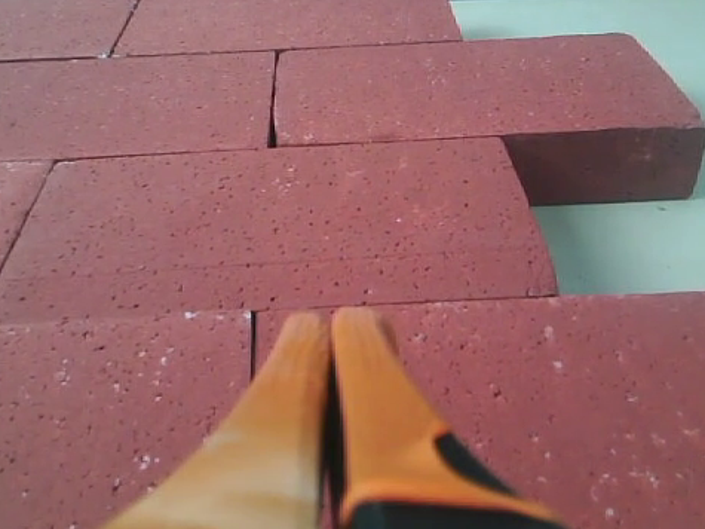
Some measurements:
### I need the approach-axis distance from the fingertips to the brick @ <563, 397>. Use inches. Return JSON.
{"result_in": 4.3}

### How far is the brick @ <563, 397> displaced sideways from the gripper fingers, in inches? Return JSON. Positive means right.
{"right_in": 3.2}

